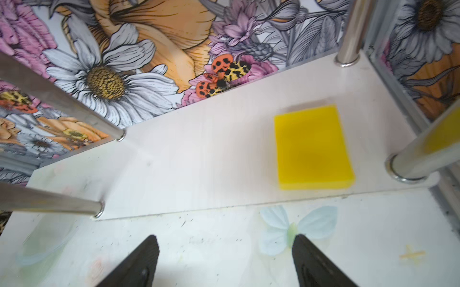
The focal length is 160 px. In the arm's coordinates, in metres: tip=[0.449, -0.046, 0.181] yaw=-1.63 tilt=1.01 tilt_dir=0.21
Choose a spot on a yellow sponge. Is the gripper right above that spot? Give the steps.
Yellow sponge: pixel (313, 162)
Spot straight below the gripper: (273, 242)
Error right in the picture ≈ 0.066 m
Error up in the picture ≈ 0.071 m
Picture right, in the arm's axes = (cos(yaw), sin(yaw)) = (cos(-1.63), sin(-1.63)) = (-0.059, -0.998)
Picture up, in the arm's axes = (-sin(yaw), cos(yaw)) = (0.998, -0.059)
Move = error right × picture right + error up × picture up = 0.066 × (-0.059, -0.998) + 0.071 × (0.998, -0.059) = (0.067, -0.070) m
Goal = tip + move = (0.449, -0.046) + (0.067, -0.070) = (0.516, -0.116) m
Length of the move = √(0.067² + (-0.070)²) = 0.097 m
Lined up (within 0.02 m)? 0.097 ≥ 0.02, so no
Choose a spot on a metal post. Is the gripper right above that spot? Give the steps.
Metal post: pixel (69, 204)
Spot straight below the gripper: (273, 242)
Error right in the picture ≈ -0.308 m
Error up in the picture ≈ 0.049 m
Picture right, in the arm's axes = (cos(yaw), sin(yaw)) = (cos(-1.63), sin(-1.63)) = (-0.059, -0.998)
Picture up, in the arm's axes = (-sin(yaw), cos(yaw)) = (0.998, -0.059)
Move = error right × picture right + error up × picture up = -0.308 × (-0.059, -0.998) + 0.049 × (0.998, -0.059) = (0.067, 0.304) m
Goal = tip + move = (0.449, -0.046) + (0.067, 0.304) = (0.516, 0.258) m
Length of the move = √(0.067² + 0.304²) = 0.311 m
Lined up (within 0.02 m)? 0.311 ≥ 0.02, so no
